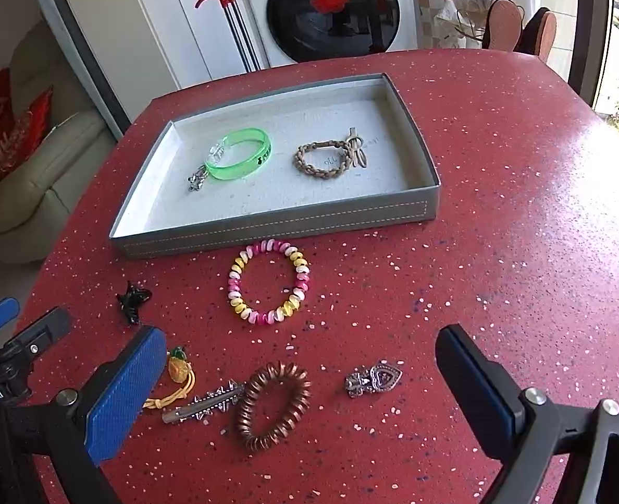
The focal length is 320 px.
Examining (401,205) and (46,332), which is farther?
(401,205)

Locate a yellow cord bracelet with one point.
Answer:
(178, 376)

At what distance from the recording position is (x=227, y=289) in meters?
0.234

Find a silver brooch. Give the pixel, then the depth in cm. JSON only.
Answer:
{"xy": [374, 379], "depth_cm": 17.7}

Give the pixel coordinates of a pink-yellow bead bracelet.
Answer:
(270,283)

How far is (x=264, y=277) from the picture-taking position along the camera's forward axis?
0.796 feet

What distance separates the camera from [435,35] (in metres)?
0.997

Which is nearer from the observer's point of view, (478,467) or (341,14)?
(478,467)

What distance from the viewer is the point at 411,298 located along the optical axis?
0.208m

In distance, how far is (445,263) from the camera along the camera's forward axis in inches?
8.54

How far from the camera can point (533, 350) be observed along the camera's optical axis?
16.4 cm

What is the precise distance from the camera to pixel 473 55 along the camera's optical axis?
1.332 ft

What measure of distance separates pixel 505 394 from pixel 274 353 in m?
0.159

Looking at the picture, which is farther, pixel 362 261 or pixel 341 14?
pixel 341 14

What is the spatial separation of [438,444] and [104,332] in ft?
0.905

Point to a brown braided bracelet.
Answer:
(327, 160)

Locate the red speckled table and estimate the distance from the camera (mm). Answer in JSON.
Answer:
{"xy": [543, 246], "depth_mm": 203}

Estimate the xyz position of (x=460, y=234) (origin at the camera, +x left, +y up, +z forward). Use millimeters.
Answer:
(-116, 12, 228)

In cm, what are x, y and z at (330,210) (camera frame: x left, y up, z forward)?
(-1.5, 3.0, 22.9)

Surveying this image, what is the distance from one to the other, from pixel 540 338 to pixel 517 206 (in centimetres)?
11.6

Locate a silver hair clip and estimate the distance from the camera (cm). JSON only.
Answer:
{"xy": [205, 405], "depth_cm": 18.3}

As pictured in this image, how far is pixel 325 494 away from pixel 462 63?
1.777ft

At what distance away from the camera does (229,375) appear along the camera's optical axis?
20.1 cm
